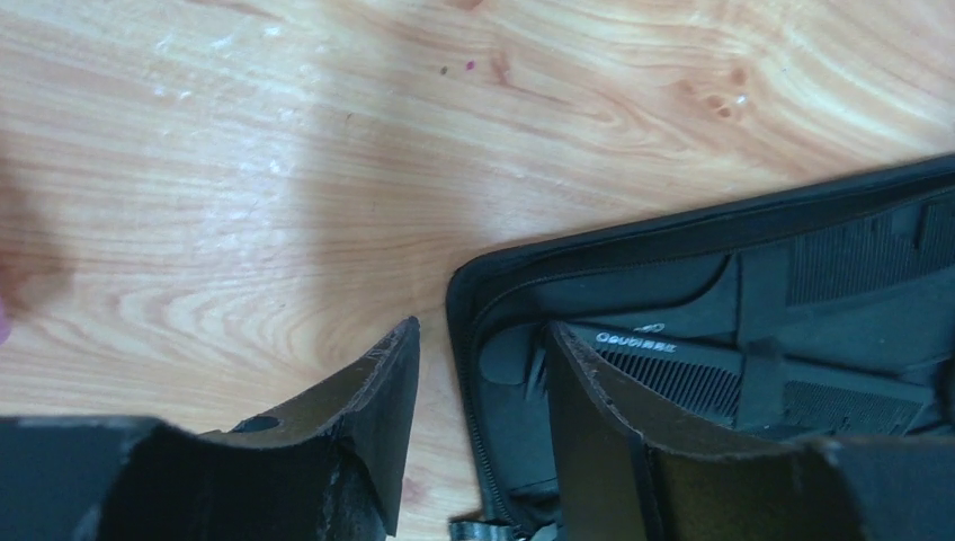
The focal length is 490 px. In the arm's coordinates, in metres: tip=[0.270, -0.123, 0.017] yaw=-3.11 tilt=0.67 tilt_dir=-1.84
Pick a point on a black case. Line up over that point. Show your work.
Black case: pixel (764, 303)
Going straight down, the gripper lands at: (479, 329)
Gap right in the picture ≈ 0.103 m
Gap up in the picture ≈ 0.003 m
Picture right, in the arm's axes = (cos(yaw), sin(yaw)) = (cos(-3.11), sin(-3.11)) = (-1.000, -0.032)
Picture up, in the arm's axes = (-sin(yaw), cos(yaw)) = (0.032, -1.000)
Move = gap right × picture right + gap up × picture up = 0.103 × (-1.000, -0.032) + 0.003 × (0.032, -1.000) = (-0.103, -0.006) m
Target = tip + move = (0.270, -0.123) + (-0.103, -0.006) = (0.167, -0.129) m
Distance to move = √((-0.103)² + (-0.006)²) = 0.103 m
Lined up before the move (within 0.02 m)? 0.103 ≥ 0.02, so no
